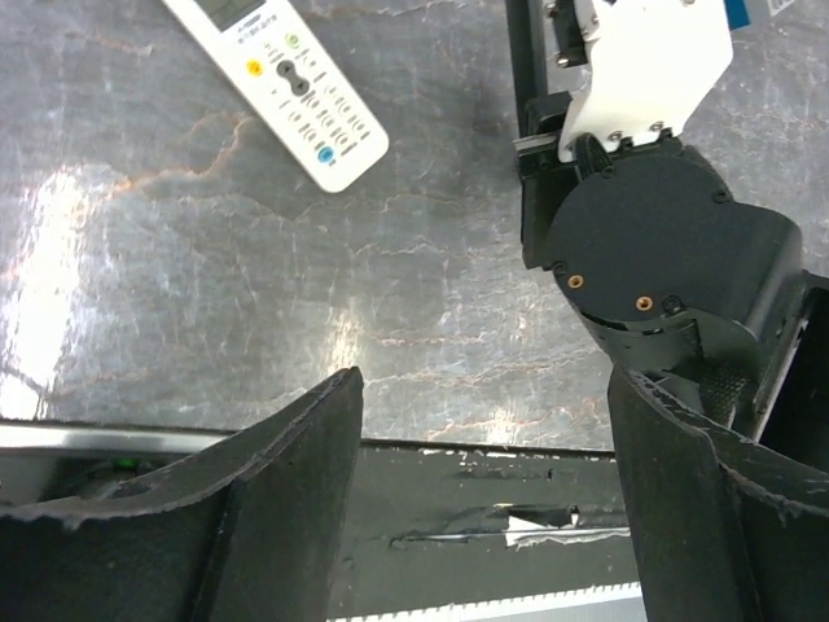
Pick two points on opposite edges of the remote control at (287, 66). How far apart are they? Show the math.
Real span ~ 4.9 cm
Edge pixels: (248, 100), (318, 40)
Span in the image = sqrt((318 - 248)**2 + (100 - 40)**2) = 92 px
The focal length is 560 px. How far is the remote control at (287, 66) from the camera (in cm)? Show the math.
Distance from the camera = focal length * real span / span in the image = 560 * 4.9 / 92 = 29.8 cm
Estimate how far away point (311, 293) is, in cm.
32.7
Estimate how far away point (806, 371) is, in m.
0.20
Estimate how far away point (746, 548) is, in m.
0.07
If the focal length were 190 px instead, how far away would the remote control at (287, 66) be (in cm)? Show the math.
Distance from the camera = focal length * real span / span in the image = 190 * 4.9 / 92 = 10.1 cm
